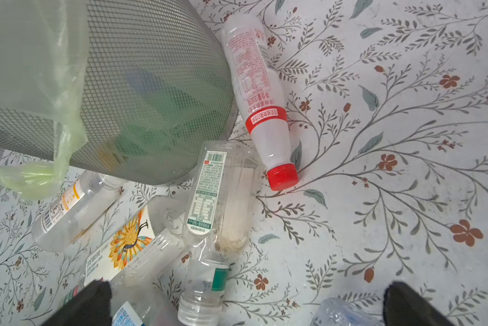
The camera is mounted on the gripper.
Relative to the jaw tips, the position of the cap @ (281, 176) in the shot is higher.
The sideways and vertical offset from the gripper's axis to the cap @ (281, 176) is 35mm to the right and 71mm down.
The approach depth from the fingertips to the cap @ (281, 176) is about 172mm.
